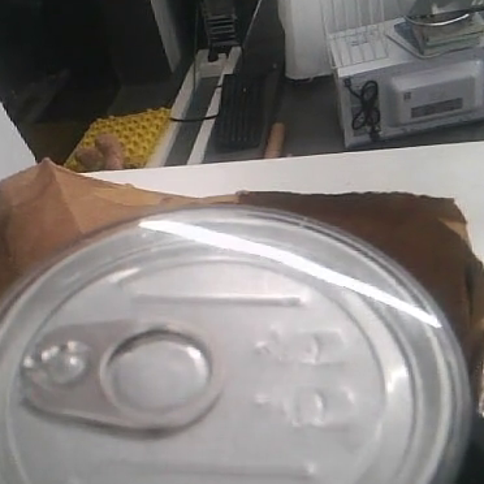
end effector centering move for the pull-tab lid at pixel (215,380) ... left 0.0 centimetres, up 2.6 centimetres
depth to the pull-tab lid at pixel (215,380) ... 9.0 centimetres
